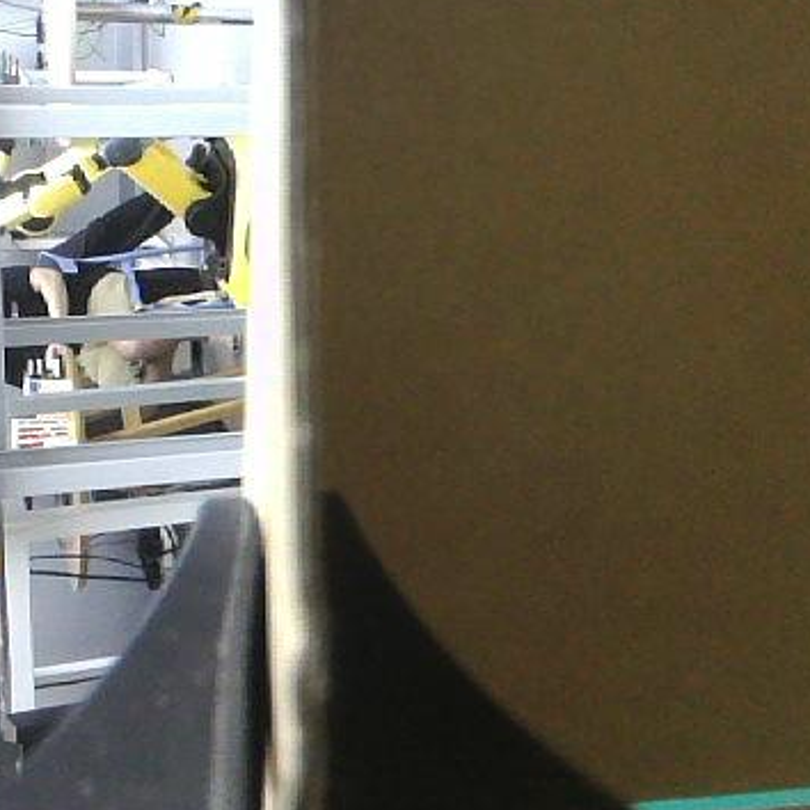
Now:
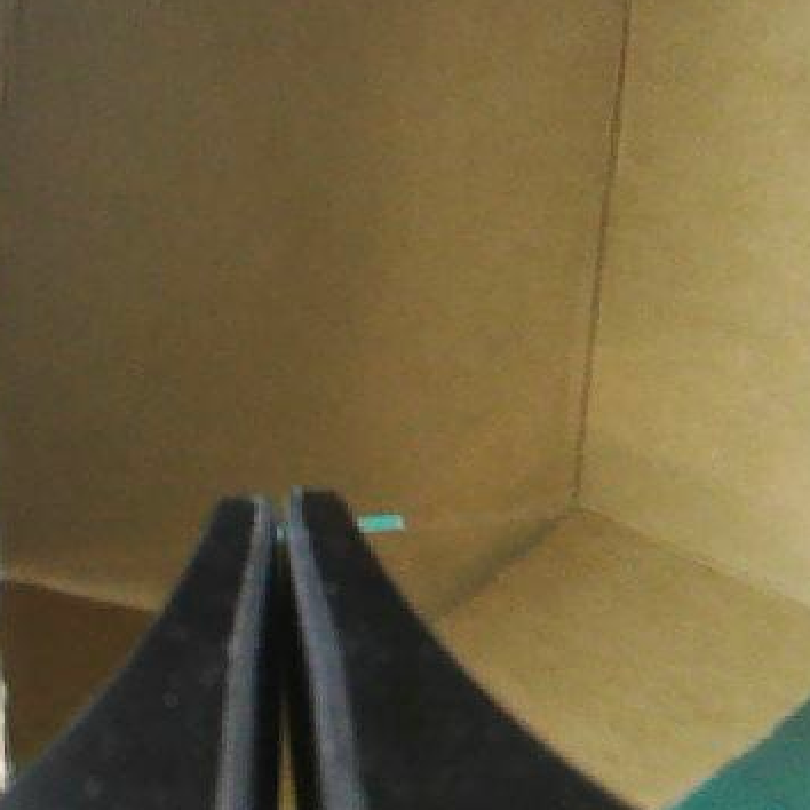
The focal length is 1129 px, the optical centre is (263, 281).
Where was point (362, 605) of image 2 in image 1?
on the gripper
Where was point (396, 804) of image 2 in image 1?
on the gripper
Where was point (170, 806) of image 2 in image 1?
on the gripper
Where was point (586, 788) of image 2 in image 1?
on the gripper
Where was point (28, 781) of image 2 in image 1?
on the gripper
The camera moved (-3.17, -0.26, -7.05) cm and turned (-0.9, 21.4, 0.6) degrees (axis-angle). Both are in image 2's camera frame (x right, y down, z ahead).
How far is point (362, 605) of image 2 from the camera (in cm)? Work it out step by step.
In image 1: it moves with the camera, so can't triangulate
Estimated depth ≈ 9.2 cm
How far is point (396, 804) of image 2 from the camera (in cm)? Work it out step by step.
In image 1: it moves with the camera, so can't triangulate
Estimated depth ≈ 6.5 cm
